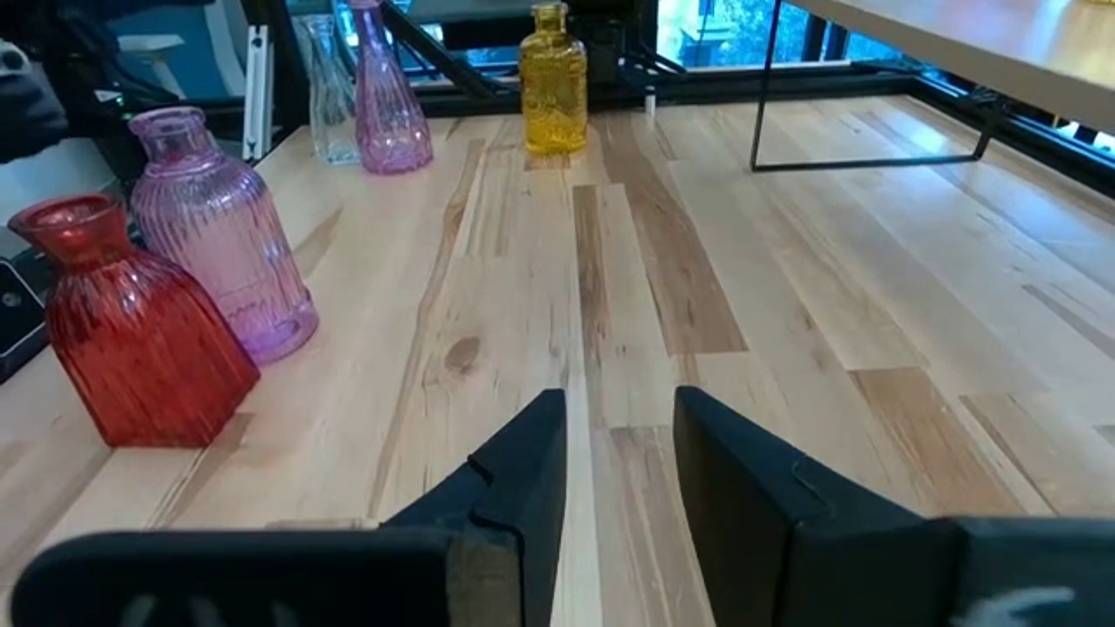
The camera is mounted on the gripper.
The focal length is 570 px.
### Length of the red vase at x=161, y=368 (longest side)?
11.7 cm

### Which lies at a shorter distance from the camera: the red vase at x=161, y=368 or the yellow vase at x=551, y=53?
the red vase

### The ribbed pink vase at x=206, y=218 — depth?
26.7 cm

